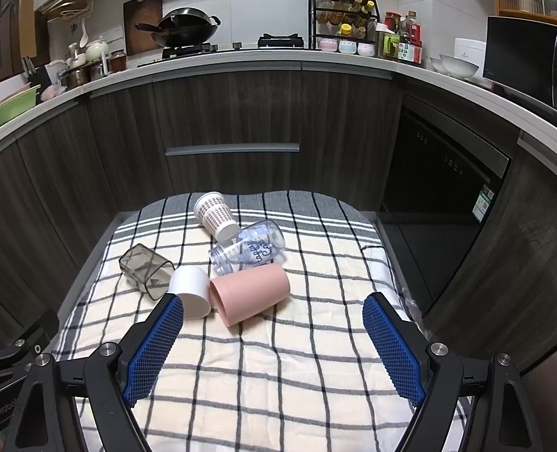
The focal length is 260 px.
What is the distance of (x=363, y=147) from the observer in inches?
40.48

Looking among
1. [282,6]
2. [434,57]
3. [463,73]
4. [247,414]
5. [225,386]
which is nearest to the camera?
[247,414]

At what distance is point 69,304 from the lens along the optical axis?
2.672 ft

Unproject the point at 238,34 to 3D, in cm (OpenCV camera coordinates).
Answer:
(-22.2, -109.2, 116.1)

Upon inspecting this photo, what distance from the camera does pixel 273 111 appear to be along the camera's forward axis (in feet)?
3.085

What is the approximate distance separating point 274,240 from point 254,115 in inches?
27.49

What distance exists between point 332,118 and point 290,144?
207 mm

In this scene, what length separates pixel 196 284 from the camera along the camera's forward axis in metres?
0.353

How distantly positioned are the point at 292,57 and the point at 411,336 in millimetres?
953

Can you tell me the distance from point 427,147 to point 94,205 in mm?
1429

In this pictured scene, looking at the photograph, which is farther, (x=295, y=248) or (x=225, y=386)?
(x=295, y=248)

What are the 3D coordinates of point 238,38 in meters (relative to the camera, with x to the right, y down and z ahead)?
(-0.222, -1.073, 1.176)

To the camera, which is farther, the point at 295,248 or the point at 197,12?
the point at 197,12

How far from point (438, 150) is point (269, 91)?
0.639 metres

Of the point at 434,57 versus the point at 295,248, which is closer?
the point at 295,248

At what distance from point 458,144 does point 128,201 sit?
4.757 ft

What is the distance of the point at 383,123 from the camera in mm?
948

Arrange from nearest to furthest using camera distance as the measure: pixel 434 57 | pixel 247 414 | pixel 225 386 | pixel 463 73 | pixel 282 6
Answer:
pixel 247 414 → pixel 225 386 → pixel 463 73 → pixel 434 57 → pixel 282 6

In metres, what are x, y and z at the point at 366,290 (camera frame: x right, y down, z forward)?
(0.151, 0.110, 0.417)

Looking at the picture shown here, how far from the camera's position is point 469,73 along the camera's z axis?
56.5 centimetres

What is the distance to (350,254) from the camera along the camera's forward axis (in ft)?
1.582

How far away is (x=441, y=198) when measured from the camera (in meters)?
0.660

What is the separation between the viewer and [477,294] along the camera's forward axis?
474mm
